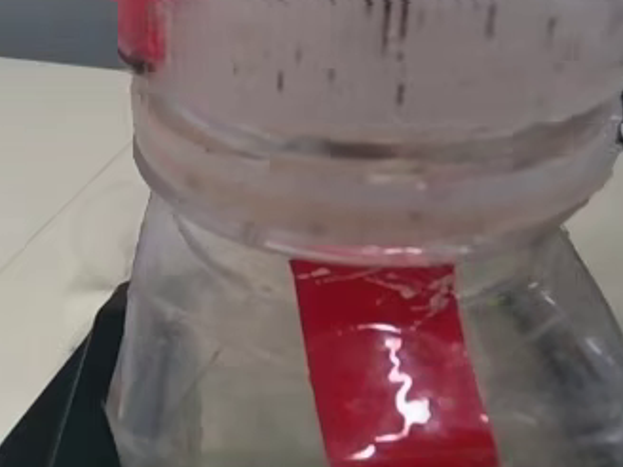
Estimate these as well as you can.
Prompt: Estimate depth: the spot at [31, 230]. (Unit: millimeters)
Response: Relative to the camera, the spot at [31, 230] sits at a depth of 438 mm.

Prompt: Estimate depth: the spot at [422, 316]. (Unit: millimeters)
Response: Relative to the camera, the spot at [422, 316] sits at a depth of 61 mm.

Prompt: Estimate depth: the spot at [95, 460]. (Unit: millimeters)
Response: Relative to the camera, the spot at [95, 460] sits at a depth of 62 mm.

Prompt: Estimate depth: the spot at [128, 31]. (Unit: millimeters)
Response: Relative to the camera, the spot at [128, 31] sits at a depth of 60 mm.

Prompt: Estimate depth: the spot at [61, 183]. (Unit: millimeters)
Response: Relative to the camera, the spot at [61, 183] sits at a depth of 485 mm.

